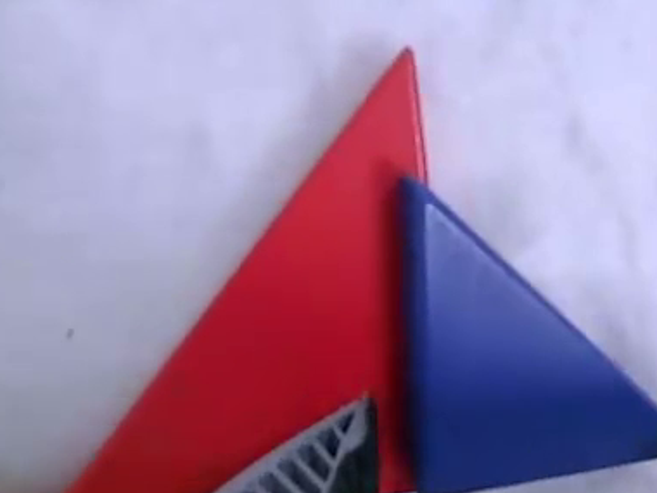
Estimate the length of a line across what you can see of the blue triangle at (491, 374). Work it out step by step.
Physical size ≈ 3.2 cm
Edges: (413, 457), (553, 309)
Apparent size = sqrt((553 - 413)^2 + (457 - 309)^2) = 204 px
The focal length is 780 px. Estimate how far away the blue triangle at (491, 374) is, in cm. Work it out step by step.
Depth = focal length * physical size / apparent size = 780 * 3.2 / 204 = 12.2 cm
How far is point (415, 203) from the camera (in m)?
0.108
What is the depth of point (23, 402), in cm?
12.1
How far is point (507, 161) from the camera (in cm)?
11.2
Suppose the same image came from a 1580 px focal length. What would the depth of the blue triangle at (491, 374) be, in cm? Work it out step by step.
Depth = focal length * physical size / apparent size = 1580 * 3.2 / 204 = 24.8 cm
